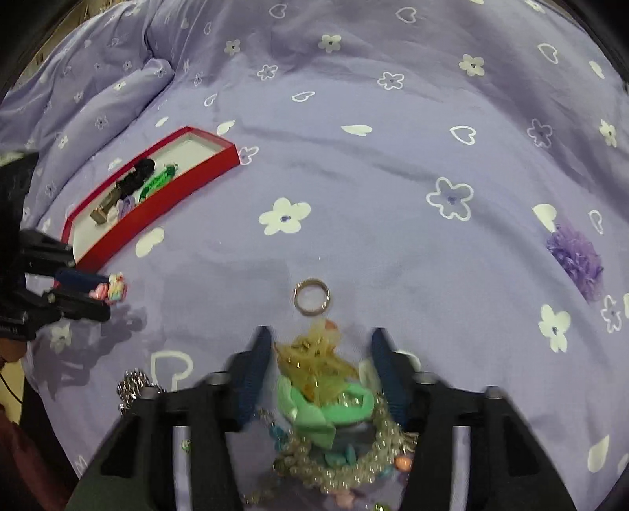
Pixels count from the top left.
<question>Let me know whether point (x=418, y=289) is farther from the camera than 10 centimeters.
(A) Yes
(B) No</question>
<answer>(A)</answer>
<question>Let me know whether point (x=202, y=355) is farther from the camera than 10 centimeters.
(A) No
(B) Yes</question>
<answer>(B)</answer>
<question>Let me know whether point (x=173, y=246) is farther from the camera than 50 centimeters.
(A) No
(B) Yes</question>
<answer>(A)</answer>
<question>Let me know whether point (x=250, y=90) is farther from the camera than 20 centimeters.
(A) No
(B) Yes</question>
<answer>(B)</answer>
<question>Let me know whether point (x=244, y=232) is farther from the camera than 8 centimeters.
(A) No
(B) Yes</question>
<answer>(B)</answer>
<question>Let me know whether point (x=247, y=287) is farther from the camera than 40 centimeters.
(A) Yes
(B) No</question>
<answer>(B)</answer>
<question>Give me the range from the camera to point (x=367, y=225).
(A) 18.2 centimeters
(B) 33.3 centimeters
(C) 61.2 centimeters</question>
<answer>(A)</answer>
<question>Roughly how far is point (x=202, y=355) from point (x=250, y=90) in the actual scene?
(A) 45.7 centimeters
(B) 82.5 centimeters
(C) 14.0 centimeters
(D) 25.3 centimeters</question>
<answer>(A)</answer>
